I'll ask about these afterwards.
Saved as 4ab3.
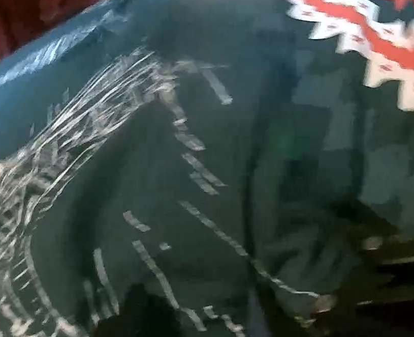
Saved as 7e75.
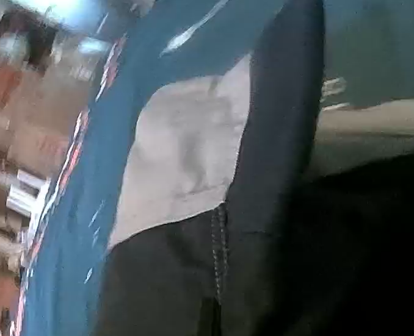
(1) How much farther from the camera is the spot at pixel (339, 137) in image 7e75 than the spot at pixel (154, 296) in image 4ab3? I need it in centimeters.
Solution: 10.6 centimetres.
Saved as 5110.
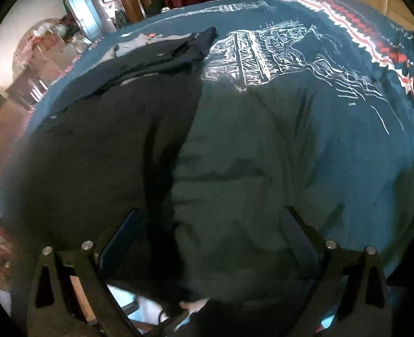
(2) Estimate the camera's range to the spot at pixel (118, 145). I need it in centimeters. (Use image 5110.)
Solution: 18.1 centimetres.
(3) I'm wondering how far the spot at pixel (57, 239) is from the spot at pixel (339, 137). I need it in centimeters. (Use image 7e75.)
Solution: 58.2 centimetres.
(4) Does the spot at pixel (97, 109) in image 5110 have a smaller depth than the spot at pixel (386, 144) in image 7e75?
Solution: No.
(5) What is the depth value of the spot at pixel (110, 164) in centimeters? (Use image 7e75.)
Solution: 55.4 centimetres.
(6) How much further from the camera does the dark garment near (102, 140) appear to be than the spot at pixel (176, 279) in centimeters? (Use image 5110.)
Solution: 7.7 centimetres.
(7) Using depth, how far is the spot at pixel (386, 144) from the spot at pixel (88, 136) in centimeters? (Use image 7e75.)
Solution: 73.2 centimetres.
